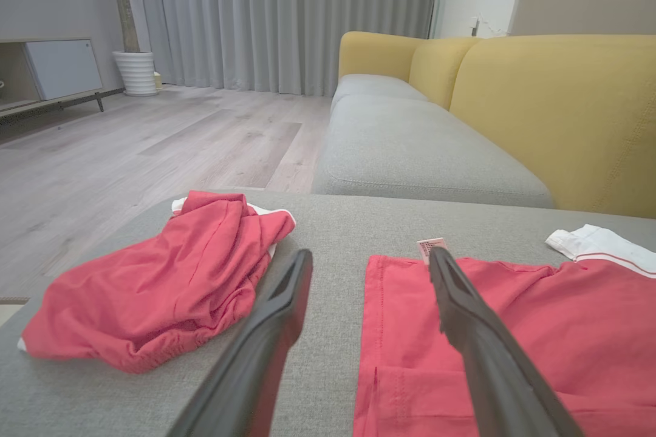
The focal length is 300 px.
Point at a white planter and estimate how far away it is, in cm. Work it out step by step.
Location: (136, 73)
Edges: (121, 77), (154, 67)
Size in pixels = √((154 - 121)² + (77 - 67)²) = 34 px
Real size ≈ 30.7 cm
Distance = focal length × real size / size in pixels = 300 × 30.7 / 34 = 270.9 cm
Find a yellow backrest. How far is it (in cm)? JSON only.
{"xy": [587, 109], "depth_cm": 66.1}
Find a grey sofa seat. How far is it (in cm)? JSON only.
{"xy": [404, 151], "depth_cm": 72.6}
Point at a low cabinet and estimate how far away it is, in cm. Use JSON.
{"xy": [59, 67], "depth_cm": 172.8}
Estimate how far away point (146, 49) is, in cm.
303.6
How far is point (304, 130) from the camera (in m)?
2.17
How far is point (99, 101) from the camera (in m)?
2.12
